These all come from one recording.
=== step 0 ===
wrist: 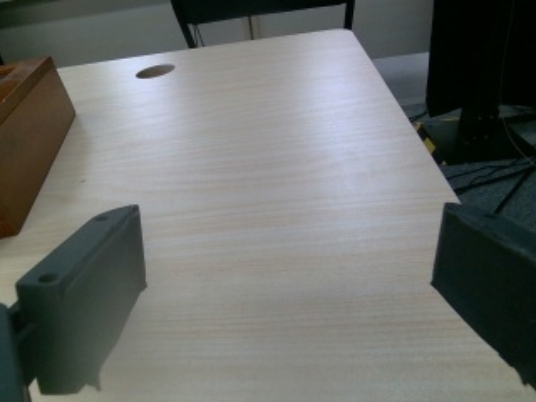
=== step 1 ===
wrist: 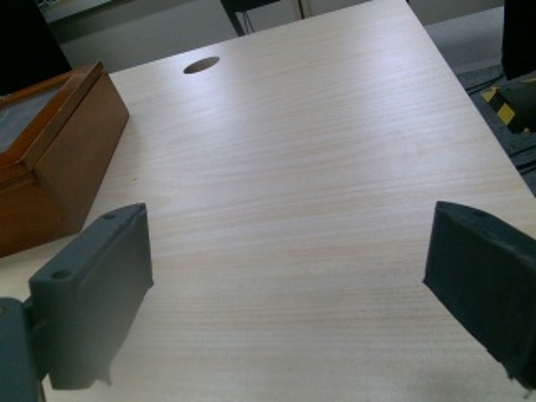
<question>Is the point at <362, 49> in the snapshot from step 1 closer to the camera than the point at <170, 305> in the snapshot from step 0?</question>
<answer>no</answer>
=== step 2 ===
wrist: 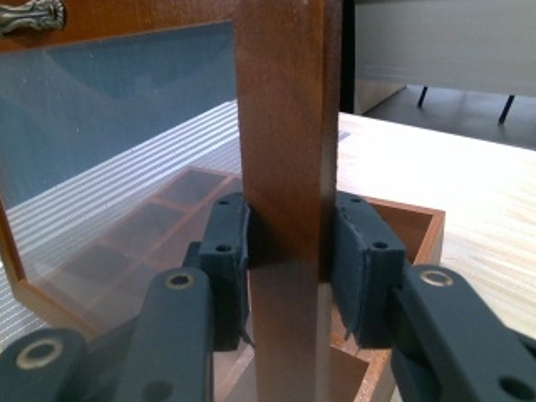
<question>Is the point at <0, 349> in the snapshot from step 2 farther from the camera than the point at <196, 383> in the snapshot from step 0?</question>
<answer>yes</answer>
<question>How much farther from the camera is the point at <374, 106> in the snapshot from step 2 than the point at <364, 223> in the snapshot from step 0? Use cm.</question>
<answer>190.6</answer>
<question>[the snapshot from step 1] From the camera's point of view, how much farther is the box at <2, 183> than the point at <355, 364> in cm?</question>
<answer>8.4</answer>
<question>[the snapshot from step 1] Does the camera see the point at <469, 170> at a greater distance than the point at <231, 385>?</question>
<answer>yes</answer>
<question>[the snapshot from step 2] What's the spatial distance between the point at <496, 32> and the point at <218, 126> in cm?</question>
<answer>157.2</answer>
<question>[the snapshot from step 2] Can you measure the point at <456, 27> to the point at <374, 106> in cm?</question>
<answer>71.1</answer>
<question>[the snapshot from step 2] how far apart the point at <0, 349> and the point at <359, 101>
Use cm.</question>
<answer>193.5</answer>
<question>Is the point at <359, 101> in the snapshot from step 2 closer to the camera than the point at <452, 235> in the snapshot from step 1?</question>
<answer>no</answer>
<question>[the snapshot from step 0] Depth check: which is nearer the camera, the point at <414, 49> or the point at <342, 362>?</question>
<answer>point at <342, 362></answer>
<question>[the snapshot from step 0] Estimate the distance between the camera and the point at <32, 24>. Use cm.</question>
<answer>152.5</answer>
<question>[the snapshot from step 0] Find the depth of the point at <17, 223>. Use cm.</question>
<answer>21.8</answer>
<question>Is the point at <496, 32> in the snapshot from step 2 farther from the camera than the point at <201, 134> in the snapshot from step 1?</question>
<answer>yes</answer>
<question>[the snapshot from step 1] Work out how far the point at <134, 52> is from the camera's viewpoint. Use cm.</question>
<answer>168.0</answer>
